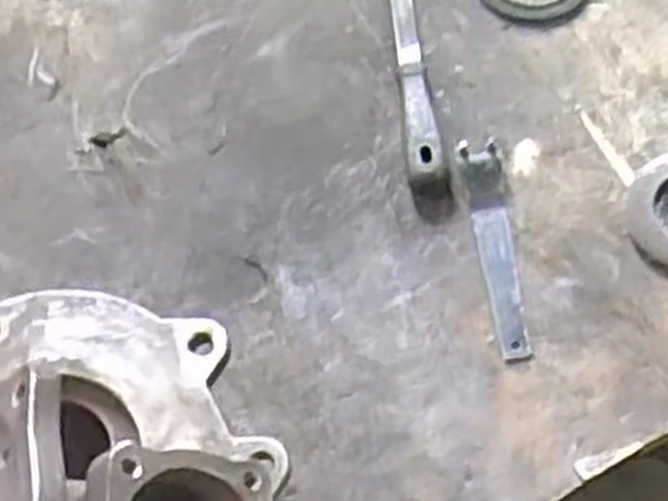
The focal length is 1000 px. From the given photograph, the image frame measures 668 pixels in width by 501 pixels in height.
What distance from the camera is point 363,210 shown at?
72.6cm

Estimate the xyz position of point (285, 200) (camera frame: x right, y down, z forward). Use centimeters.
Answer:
(-3.5, -3.6, 73.0)

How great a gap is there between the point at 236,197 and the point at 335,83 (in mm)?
123

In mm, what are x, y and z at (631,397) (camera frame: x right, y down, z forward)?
(193, 96, 637)

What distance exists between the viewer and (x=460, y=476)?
63.0 cm

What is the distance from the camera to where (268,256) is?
2.337 ft

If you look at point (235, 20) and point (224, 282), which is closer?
point (224, 282)

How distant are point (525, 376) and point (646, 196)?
6.20 inches

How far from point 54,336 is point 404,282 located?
25.8 centimetres

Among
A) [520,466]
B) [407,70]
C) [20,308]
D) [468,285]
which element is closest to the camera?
[20,308]

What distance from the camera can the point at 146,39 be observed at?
806 millimetres

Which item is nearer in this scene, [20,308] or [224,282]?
[20,308]

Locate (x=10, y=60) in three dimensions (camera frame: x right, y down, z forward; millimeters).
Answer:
(-248, -147, 797)

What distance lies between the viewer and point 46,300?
1.764 ft

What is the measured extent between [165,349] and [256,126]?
275 mm

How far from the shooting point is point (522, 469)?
0.625 meters

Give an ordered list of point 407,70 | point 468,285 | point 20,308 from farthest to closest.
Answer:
point 407,70
point 468,285
point 20,308

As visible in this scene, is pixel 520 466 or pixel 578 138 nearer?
pixel 520 466

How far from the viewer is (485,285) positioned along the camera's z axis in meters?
0.690

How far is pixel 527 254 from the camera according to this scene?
69.5 cm

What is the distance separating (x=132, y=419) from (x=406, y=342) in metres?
0.227

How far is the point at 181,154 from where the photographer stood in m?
0.760

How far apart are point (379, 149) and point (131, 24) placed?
0.759 feet
